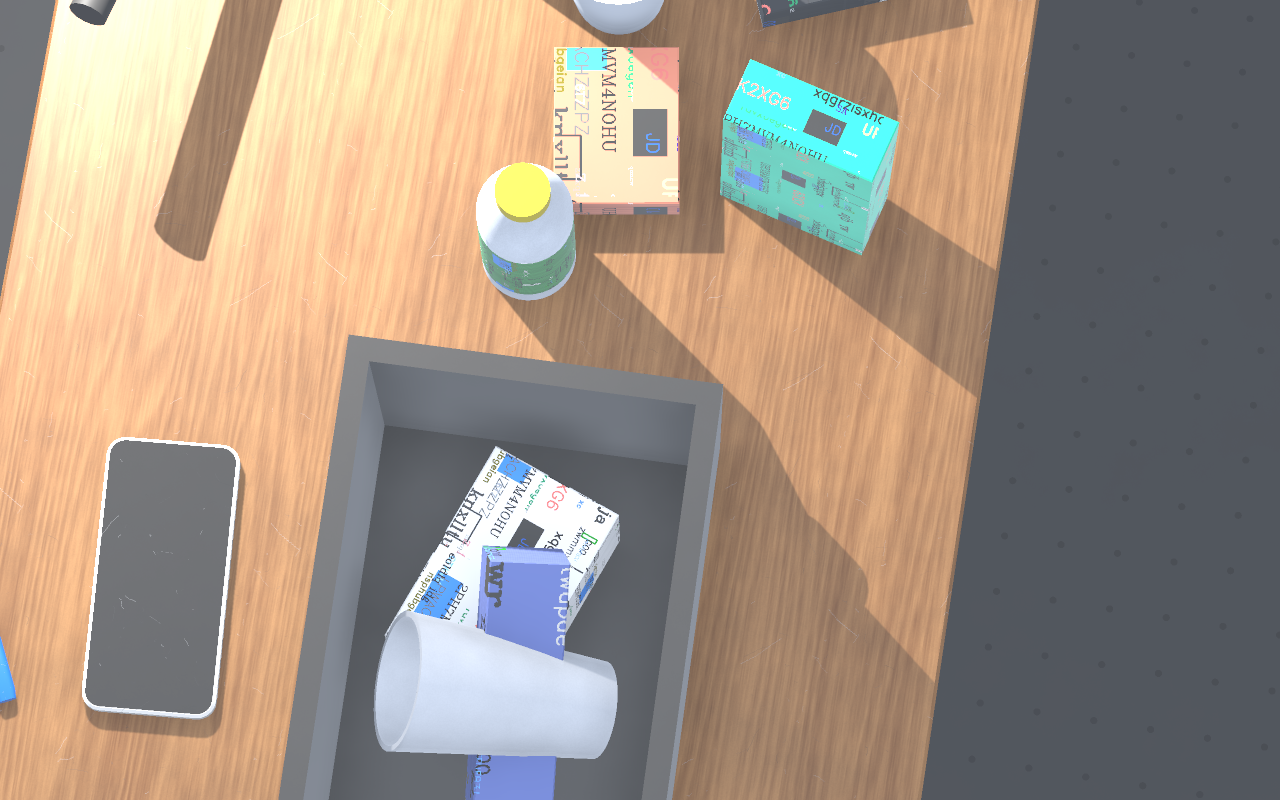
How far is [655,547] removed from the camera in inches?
121.16

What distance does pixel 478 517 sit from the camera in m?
3.003

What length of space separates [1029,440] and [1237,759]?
0.848 feet

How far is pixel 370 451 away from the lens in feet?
9.902

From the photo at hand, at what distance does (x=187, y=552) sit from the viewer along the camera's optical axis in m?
3.073

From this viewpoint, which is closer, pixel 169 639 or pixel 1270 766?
pixel 169 639

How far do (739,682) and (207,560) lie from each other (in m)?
0.302

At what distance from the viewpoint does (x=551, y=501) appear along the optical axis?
3005 millimetres

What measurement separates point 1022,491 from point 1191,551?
121 mm

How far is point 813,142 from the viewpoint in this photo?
2.955 m

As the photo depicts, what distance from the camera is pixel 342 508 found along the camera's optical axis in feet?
9.556

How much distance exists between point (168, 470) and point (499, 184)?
267 mm

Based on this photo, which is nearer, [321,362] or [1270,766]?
[321,362]

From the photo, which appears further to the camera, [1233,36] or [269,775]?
[1233,36]

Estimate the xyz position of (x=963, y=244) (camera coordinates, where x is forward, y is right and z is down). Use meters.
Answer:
(3.116, 0.182, -0.087)

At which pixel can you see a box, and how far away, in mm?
(618, 128), 3103 mm

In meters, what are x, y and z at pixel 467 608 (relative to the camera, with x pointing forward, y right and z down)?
(2.993, -0.093, 0.113)

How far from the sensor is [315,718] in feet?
9.482
